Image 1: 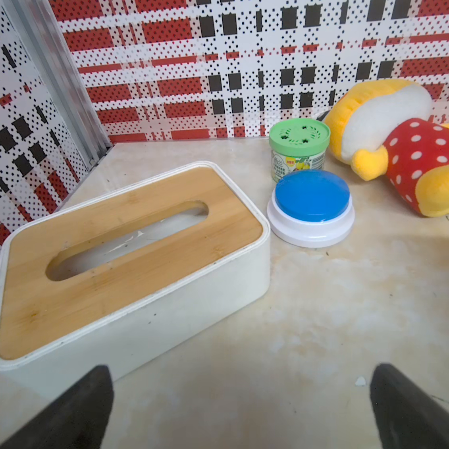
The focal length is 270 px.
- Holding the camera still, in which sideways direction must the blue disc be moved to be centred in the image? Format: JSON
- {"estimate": "left"}
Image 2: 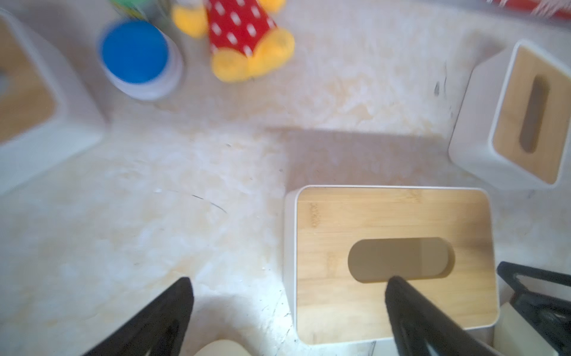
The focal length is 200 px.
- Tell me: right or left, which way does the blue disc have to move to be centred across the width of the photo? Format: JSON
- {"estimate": "right"}
